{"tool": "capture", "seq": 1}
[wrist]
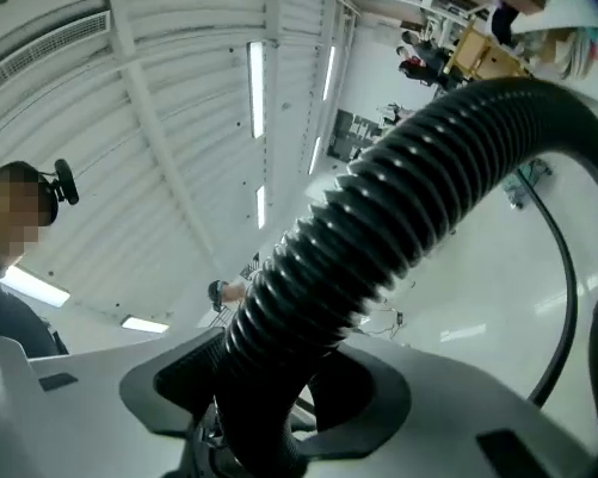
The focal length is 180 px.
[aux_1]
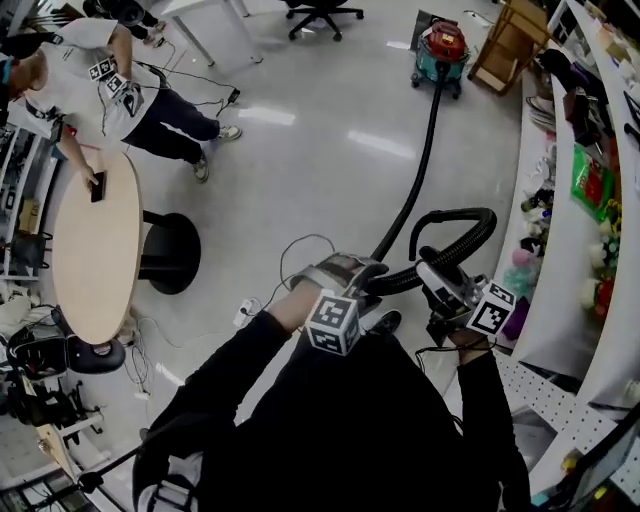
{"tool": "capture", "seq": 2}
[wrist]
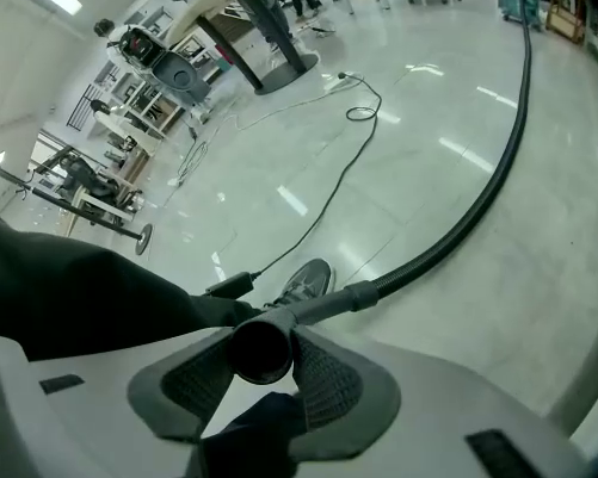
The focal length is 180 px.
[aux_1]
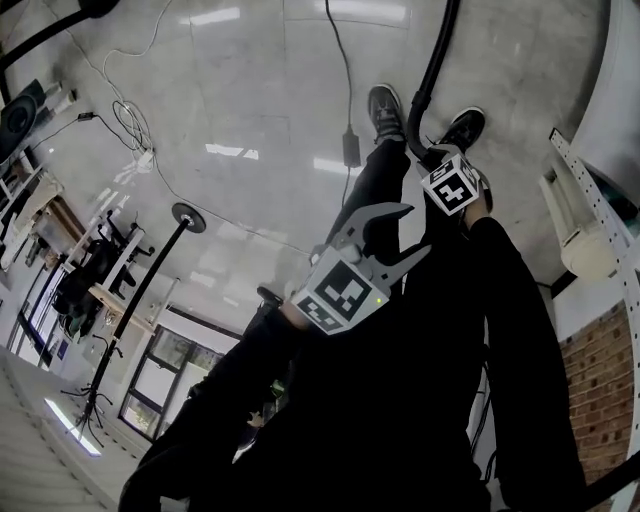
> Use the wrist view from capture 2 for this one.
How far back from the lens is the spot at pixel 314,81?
Around 0.91 m
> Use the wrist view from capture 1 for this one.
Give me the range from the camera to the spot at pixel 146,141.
Around 1.27 m
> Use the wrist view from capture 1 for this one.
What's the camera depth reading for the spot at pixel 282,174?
Around 4.62 m
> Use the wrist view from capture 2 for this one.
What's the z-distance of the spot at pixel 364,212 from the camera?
Around 0.49 m
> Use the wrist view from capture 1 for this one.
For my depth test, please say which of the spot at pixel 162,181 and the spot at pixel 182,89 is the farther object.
The spot at pixel 162,181
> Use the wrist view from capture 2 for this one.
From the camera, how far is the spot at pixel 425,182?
Around 0.44 m
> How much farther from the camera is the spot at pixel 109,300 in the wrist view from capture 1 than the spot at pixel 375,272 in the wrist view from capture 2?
1.10 m
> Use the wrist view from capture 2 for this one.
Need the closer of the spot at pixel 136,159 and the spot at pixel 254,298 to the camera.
The spot at pixel 254,298
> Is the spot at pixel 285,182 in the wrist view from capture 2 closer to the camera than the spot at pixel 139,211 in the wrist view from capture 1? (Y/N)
Y
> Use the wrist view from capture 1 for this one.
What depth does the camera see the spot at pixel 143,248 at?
Around 1.84 m
